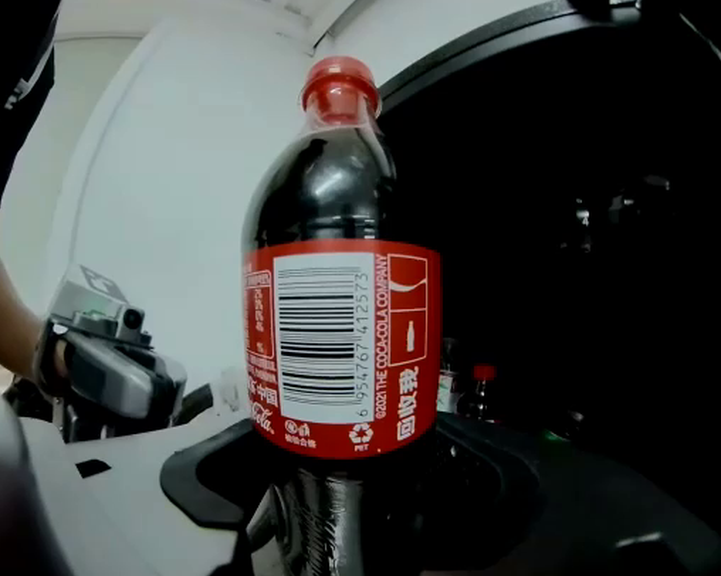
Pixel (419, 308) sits 6.4 cm from the camera.
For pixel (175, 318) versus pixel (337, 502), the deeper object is pixel (175, 318).
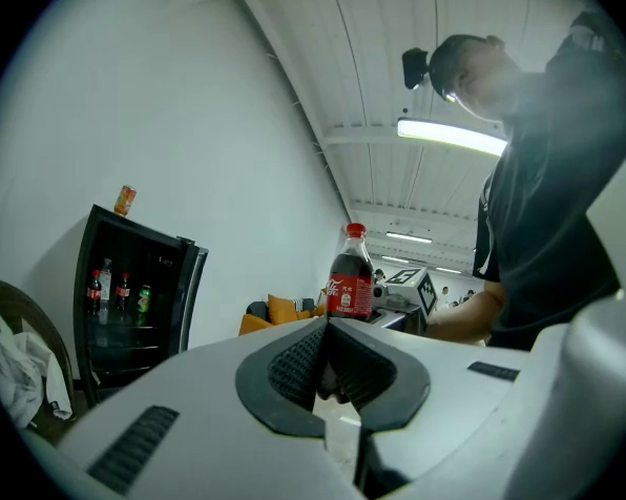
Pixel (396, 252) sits 495.5 cm from the camera.
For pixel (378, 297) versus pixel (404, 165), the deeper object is pixel (404, 165).
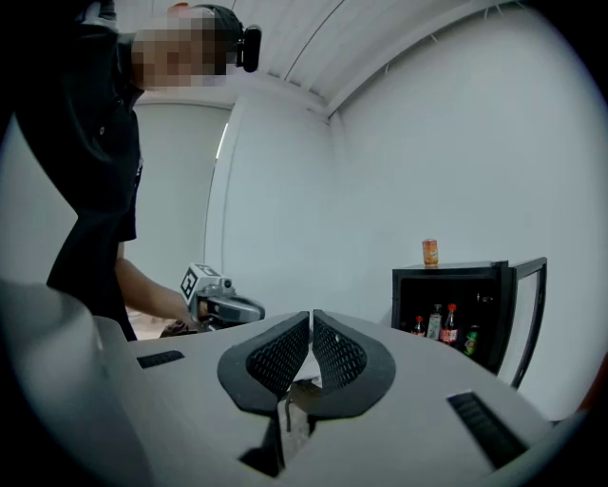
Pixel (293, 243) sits 97.4 cm from the camera.
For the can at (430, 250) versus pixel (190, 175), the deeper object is pixel (190, 175).
